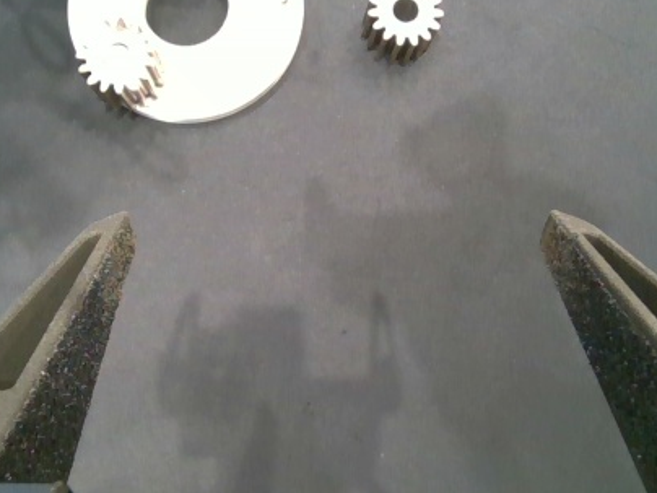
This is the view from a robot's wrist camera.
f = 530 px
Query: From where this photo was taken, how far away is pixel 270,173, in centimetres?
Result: 30.7 cm
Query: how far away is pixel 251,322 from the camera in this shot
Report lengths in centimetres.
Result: 29.6 cm
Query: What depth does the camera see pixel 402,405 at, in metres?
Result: 0.299 m
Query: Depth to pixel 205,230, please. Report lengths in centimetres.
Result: 29.9 cm
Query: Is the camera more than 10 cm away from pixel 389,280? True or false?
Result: true
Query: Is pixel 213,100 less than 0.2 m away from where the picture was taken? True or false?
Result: false
